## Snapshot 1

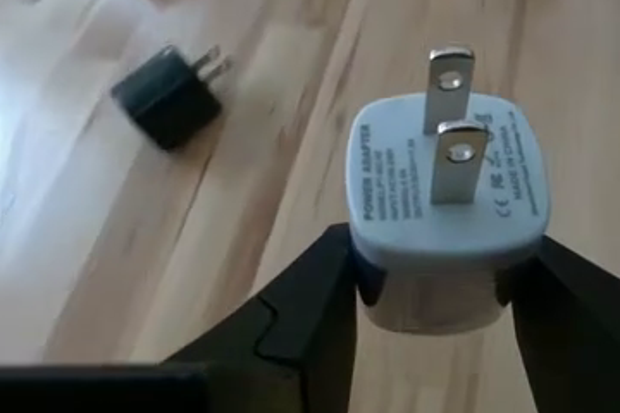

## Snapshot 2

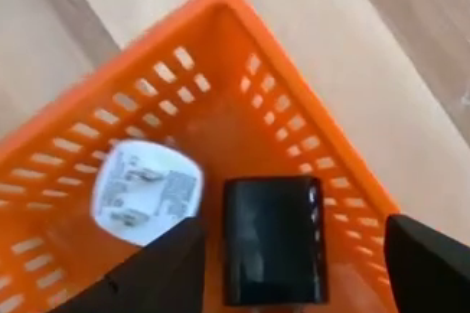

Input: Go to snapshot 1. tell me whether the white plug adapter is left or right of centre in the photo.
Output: right
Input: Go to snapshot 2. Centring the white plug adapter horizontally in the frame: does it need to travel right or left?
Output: right
